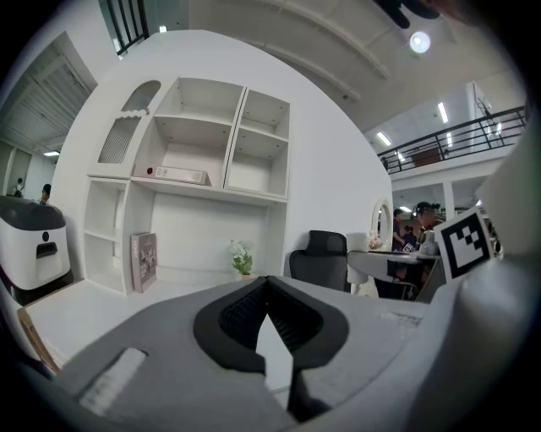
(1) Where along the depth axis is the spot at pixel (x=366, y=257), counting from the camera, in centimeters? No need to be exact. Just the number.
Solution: 14
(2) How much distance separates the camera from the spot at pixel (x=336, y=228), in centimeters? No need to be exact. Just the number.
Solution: 101
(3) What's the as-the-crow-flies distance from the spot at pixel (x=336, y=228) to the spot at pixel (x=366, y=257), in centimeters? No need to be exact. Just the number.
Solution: 98
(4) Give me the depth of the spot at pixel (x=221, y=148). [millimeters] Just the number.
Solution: 711
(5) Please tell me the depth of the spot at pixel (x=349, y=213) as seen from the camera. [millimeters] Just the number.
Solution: 1093
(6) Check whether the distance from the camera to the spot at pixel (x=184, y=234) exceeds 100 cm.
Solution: no
